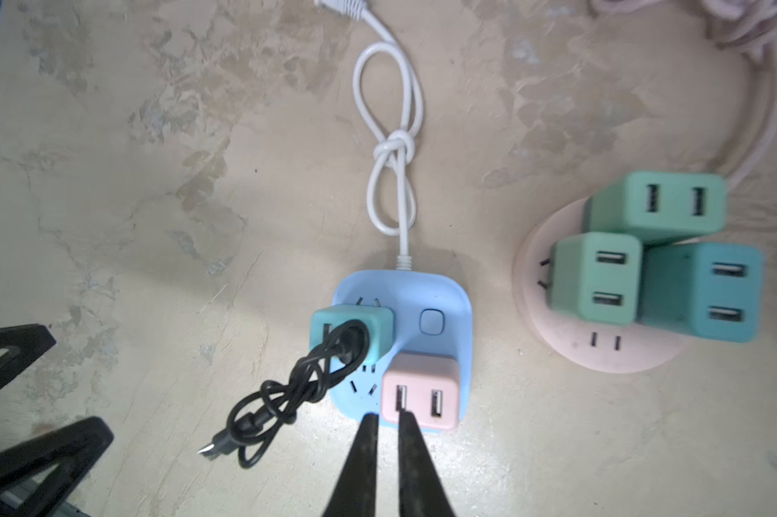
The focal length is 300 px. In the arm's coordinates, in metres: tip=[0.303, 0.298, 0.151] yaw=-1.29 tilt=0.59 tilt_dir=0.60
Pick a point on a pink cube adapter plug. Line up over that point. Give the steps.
Pink cube adapter plug: at (419, 393)
Spot straight below the gripper: (410, 380)
Gap right in the picture ≈ 0.005 m
Gap up in the picture ≈ -0.006 m
Picture right, in the arm's axes = (cos(yaw), sin(yaw)) = (cos(-1.29), sin(-1.29)) = (0.277, -0.961)
Picture up, in the arm's axes = (-sin(yaw), cos(yaw)) = (0.961, 0.277)
Move = gap right × picture right + gap up × picture up = 0.005 × (0.277, -0.961) + (-0.006) × (0.961, 0.277) = (-0.004, -0.006) m
New position = tip + move = (0.303, 0.298) + (-0.004, -0.006) = (0.299, 0.292) m
Distance to move = √((-0.004)² + (-0.006)²) = 0.007 m
Lined up before moving (within 0.02 m)? 0.007 < 0.02, so yes
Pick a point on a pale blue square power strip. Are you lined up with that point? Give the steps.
Pale blue square power strip: at (456, 300)
Spot straight below the gripper: (410, 380)
Gap right in the picture ≈ 0.025 m
Gap up in the picture ≈ 0.036 m
Picture right, in the arm's axes = (cos(yaw), sin(yaw)) = (cos(-1.29), sin(-1.29)) = (0.277, -0.961)
Picture up, in the arm's axes = (-sin(yaw), cos(yaw)) = (0.961, 0.277)
Move = gap right × picture right + gap up × picture up = 0.025 × (0.277, -0.961) + 0.036 × (0.961, 0.277) = (0.042, -0.014) m
New position = tip + move = (0.303, 0.298) + (0.042, -0.014) = (0.345, 0.284) m
Distance to move = √(0.042² + (-0.014)²) = 0.044 m
Lined up (within 0.02 m)? 0.044 ≥ 0.02, so no
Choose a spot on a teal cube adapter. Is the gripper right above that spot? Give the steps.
Teal cube adapter: at (378, 324)
Spot straight below the gripper: (410, 380)
Gap right in the picture ≈ -0.017 m
Gap up in the picture ≈ 0.026 m
Picture right, in the arm's axes = (cos(yaw), sin(yaw)) = (cos(-1.29), sin(-1.29)) = (0.277, -0.961)
Picture up, in the arm's axes = (-sin(yaw), cos(yaw)) = (0.961, 0.277)
Move = gap right × picture right + gap up × picture up = -0.017 × (0.277, -0.961) + 0.026 × (0.961, 0.277) = (0.020, 0.024) m
New position = tip + move = (0.303, 0.298) + (0.020, 0.024) = (0.323, 0.322) m
Distance to move = √(0.020² + 0.024²) = 0.031 m
Lined up (within 0.02 m)? 0.031 ≥ 0.02, so no
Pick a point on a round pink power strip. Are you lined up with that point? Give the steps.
Round pink power strip: at (604, 352)
Spot straight below the gripper: (410, 380)
Gap right in the picture ≈ 0.110 m
Gap up in the picture ≈ 0.008 m
Picture right, in the arm's axes = (cos(yaw), sin(yaw)) = (cos(-1.29), sin(-1.29)) = (0.277, -0.961)
Picture up, in the arm's axes = (-sin(yaw), cos(yaw)) = (0.961, 0.277)
Move = gap right × picture right + gap up × picture up = 0.110 × (0.277, -0.961) + 0.008 × (0.961, 0.277) = (0.038, -0.103) m
New position = tip + move = (0.303, 0.298) + (0.038, -0.103) = (0.341, 0.195) m
Distance to move = √(0.038² + (-0.103)²) = 0.110 m
Lined up (within 0.02 m)? 0.110 ≥ 0.02, so no
